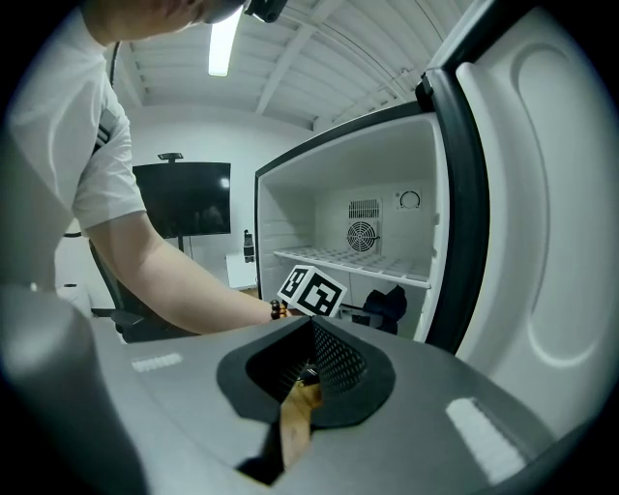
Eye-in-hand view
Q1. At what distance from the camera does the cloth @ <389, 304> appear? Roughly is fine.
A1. Approximately 10 inches.

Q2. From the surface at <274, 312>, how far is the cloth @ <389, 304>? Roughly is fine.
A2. Approximately 9 inches.

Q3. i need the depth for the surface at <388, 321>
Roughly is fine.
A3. Approximately 10 inches.

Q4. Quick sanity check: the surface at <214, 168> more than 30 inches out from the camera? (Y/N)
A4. Y.

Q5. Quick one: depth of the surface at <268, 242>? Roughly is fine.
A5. Approximately 15 inches.

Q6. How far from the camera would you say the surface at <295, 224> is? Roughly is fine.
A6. Approximately 17 inches.

